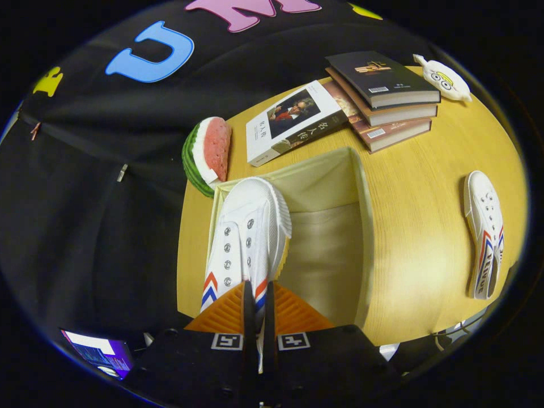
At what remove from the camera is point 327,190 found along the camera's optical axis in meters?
0.25

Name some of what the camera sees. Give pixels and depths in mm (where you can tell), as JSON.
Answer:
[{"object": "open storage box", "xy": [361, 226]}, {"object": "table", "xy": [414, 187], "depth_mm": 256}]

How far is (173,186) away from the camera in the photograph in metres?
1.03

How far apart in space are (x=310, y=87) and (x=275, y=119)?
14.1 cm

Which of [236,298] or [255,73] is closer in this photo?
[236,298]

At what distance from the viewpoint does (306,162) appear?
20.0 centimetres

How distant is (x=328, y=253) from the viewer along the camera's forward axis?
1.005ft

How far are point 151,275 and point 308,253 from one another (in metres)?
0.92

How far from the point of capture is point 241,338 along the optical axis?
6.1 cm

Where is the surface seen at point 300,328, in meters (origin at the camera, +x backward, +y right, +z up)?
(-0.075, 0.016, -0.074)

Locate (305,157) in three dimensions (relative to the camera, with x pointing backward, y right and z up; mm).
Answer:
(-404, 77, 120)

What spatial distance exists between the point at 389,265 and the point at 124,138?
1146 millimetres

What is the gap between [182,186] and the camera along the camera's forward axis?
3.432 ft

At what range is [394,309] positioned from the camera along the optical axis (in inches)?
8.01

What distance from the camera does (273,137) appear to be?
1.330 feet

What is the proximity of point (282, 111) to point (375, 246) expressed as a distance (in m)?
0.40

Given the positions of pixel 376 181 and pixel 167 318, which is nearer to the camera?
pixel 376 181
